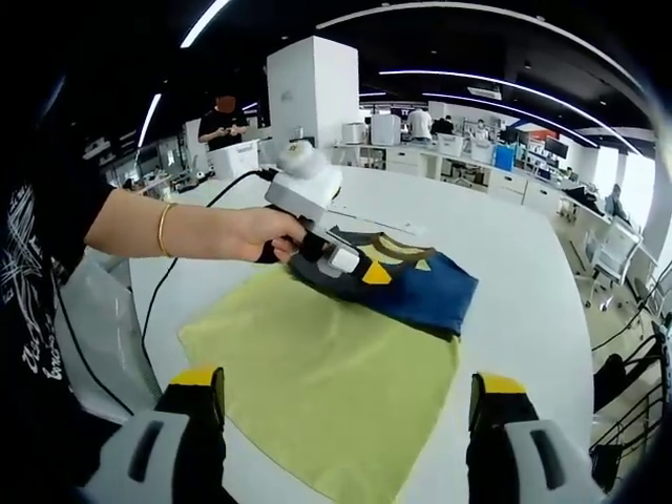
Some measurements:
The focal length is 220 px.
between the template @ (x=386, y=218) and the folded garment @ (x=415, y=286) which is further from camera
The template
What's the depth of the spot at (x=242, y=266) in this frame?
Around 419 millimeters
The folded garment @ (x=415, y=286) from the template @ (x=386, y=218), distance?
Around 276 millimeters
Give me the depth of the spot at (x=508, y=130).
Around 3475 millimeters
